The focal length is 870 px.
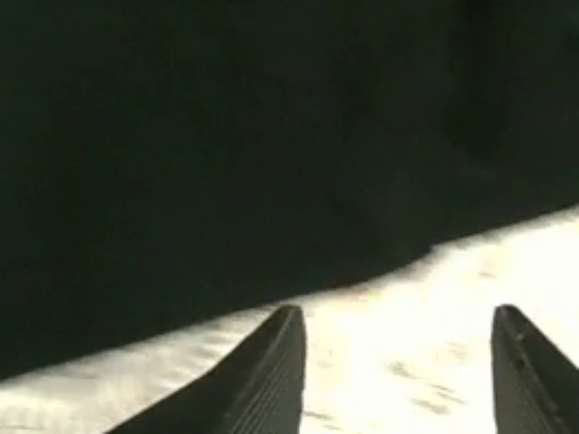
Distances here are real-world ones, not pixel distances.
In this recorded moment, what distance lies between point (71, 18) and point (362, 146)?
0.359ft

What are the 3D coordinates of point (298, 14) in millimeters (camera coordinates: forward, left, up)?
(304, -4, 71)

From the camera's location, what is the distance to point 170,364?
11.78 inches

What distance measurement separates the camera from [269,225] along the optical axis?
30.5 cm

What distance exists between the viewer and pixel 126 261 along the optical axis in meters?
0.282

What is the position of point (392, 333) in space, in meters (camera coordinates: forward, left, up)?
(0.340, -0.041, -0.046)

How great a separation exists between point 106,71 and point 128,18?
0.060 ft

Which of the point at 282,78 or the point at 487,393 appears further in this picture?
the point at 487,393

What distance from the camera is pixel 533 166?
14.11 inches

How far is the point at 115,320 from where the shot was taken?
0.921 ft

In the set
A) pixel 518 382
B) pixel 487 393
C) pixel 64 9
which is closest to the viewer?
pixel 518 382

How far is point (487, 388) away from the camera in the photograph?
1.198 ft

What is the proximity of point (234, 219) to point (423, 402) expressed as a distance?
0.116m

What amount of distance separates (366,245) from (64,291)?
0.360 feet

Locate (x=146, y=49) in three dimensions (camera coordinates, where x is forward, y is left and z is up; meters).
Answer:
(0.281, 0.044, 0.053)

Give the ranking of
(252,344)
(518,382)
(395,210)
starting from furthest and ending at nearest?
1. (395,210)
2. (252,344)
3. (518,382)

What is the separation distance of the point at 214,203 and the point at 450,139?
9.5cm

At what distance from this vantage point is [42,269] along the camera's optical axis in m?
0.271

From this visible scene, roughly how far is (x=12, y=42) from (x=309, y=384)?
0.511 feet

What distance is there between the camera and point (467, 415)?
1.184 ft

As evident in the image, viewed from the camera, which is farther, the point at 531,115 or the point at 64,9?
the point at 531,115

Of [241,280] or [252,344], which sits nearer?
[252,344]

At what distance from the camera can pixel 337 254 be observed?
319 mm
